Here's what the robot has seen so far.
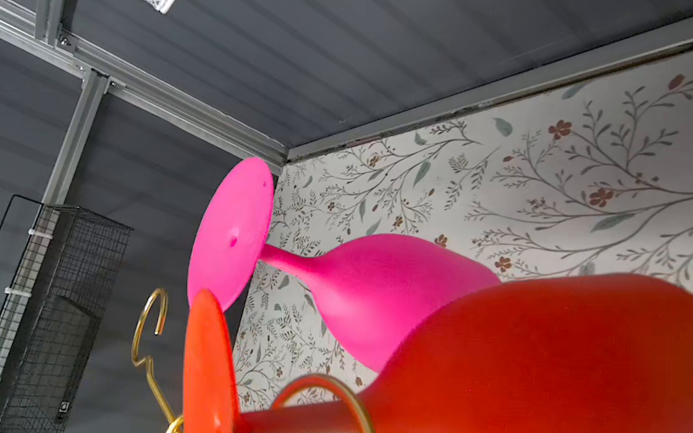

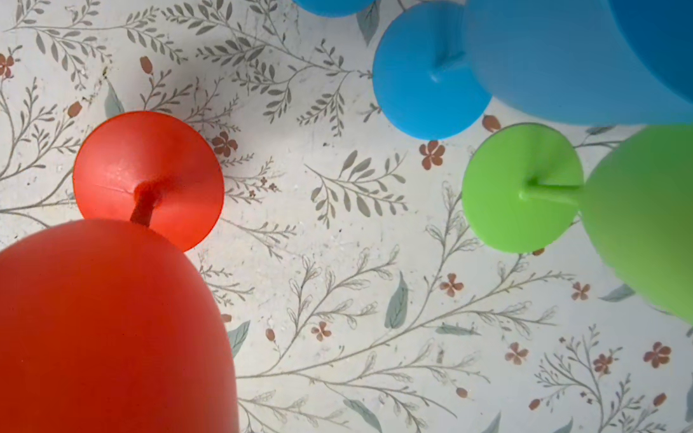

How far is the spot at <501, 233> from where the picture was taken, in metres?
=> 0.300 meters
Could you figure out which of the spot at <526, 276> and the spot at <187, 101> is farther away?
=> the spot at <526, 276>
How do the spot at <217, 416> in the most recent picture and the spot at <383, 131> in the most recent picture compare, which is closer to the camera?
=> the spot at <217, 416> in the most recent picture
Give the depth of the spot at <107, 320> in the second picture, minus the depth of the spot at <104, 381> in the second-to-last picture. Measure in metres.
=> -0.586 meters
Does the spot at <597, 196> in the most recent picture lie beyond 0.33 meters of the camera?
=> no
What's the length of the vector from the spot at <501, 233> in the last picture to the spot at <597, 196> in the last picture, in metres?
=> 0.101 meters
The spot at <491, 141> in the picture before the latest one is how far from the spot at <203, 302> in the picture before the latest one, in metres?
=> 0.440 meters
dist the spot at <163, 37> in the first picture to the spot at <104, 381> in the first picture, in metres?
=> 0.536 meters
